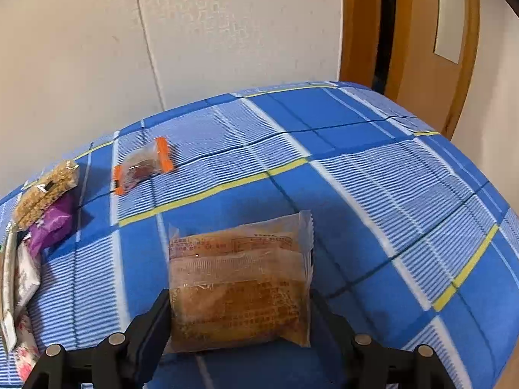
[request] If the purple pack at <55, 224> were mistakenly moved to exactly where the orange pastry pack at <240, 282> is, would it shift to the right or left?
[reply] Right.
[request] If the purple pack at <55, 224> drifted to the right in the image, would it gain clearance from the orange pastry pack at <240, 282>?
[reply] No.
